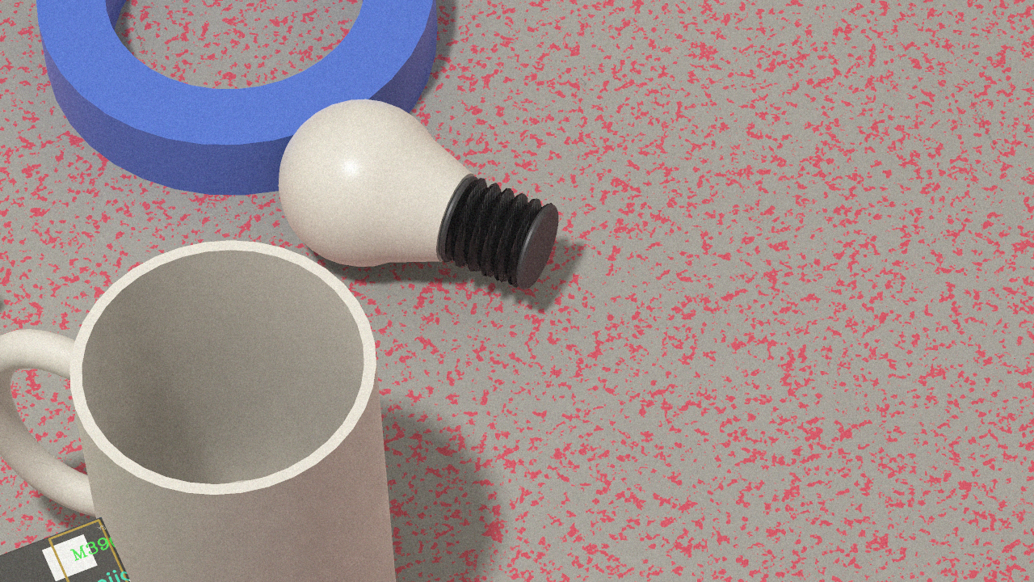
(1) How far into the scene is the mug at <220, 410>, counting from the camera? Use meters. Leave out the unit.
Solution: 1.102
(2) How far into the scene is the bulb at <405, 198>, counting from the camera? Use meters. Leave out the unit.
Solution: 1.143
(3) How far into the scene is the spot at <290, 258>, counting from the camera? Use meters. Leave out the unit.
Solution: 1.042
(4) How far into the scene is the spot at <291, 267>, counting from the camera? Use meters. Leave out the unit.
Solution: 1.043
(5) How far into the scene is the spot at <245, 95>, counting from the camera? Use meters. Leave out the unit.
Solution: 1.182
